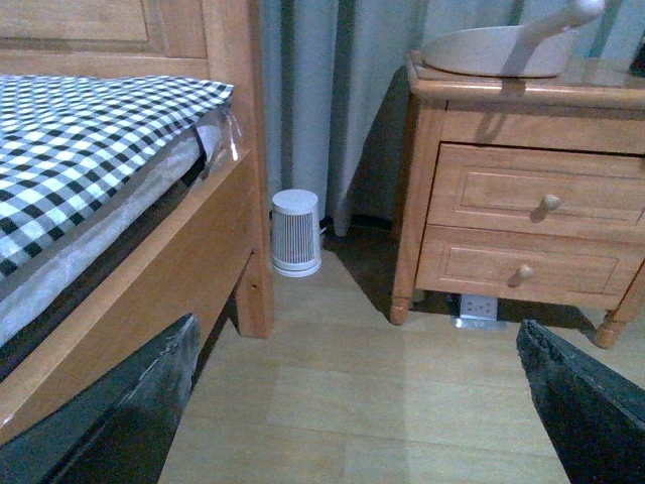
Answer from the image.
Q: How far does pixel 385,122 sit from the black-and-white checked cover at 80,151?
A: about 80.4 cm
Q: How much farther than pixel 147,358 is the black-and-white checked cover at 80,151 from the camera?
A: about 20.9 cm
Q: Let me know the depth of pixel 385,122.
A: about 98.3 cm
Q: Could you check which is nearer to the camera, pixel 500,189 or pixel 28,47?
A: pixel 28,47
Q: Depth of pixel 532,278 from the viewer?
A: about 75.1 cm
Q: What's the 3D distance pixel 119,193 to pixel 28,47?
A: about 39.0 cm
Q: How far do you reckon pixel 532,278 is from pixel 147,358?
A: about 79.7 cm
